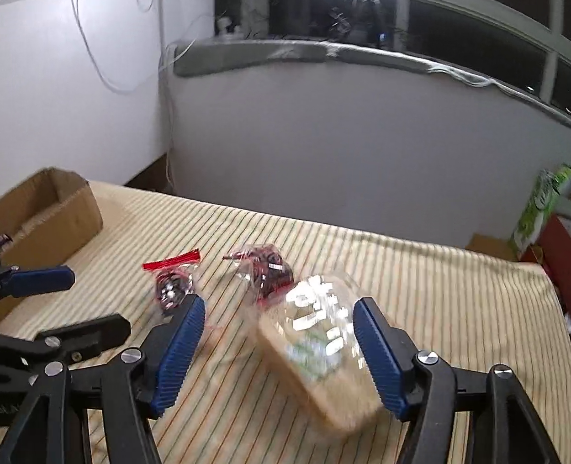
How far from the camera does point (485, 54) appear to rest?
2.947ft

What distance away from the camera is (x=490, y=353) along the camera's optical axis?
179 mm

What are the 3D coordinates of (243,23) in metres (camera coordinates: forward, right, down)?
(0.977, -0.177, -0.911)

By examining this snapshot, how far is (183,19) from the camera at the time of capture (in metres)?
0.635

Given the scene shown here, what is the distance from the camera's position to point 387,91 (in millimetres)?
557

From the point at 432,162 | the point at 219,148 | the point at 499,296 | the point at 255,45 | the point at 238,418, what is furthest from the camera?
the point at 219,148

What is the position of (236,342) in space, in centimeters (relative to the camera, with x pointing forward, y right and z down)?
(19.9, -3.7, 8.4)

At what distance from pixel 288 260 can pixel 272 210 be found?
0.593 meters

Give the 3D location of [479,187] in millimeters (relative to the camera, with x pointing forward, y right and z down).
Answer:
(622, 524, -118)

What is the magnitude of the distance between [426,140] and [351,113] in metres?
0.199

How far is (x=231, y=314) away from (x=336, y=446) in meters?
0.131

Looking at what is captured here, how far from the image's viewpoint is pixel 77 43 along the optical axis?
1.170ft

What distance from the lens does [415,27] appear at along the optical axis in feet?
3.116

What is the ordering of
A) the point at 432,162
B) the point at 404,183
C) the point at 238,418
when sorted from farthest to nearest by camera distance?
the point at 404,183
the point at 432,162
the point at 238,418

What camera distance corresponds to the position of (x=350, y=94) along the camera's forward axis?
0.588m

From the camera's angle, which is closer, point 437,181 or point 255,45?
point 255,45

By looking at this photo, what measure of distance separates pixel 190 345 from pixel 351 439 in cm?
13.1

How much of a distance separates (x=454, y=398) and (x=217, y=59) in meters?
0.764

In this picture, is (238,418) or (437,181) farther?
(437,181)

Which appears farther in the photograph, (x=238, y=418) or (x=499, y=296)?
(x=499, y=296)

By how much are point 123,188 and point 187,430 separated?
1.129 ft

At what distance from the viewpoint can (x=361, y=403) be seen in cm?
13.7

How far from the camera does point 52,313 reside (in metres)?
0.193
